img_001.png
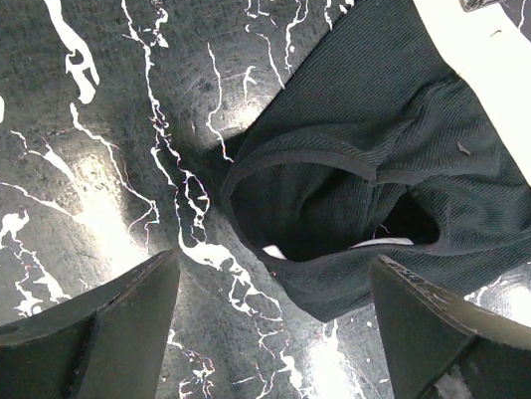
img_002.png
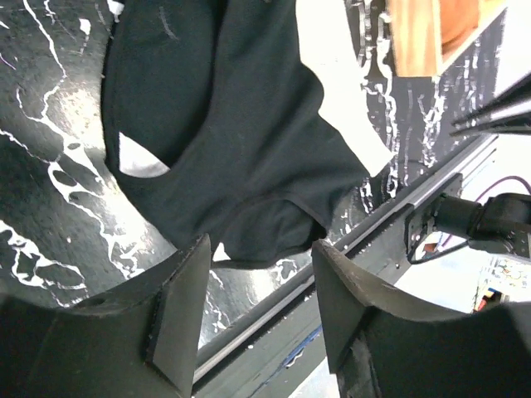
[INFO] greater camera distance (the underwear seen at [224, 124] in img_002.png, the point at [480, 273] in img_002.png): the point at [480, 273] in img_002.png
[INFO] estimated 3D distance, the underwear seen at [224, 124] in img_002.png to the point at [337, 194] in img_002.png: 172 millimeters
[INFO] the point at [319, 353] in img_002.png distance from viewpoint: 422 millimeters
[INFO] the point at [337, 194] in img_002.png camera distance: 367 millimeters
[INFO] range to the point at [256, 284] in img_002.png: 317 millimeters
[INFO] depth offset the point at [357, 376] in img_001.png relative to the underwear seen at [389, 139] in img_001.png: 73 millimeters
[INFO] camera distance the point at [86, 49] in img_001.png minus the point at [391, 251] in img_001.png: -32 millimeters
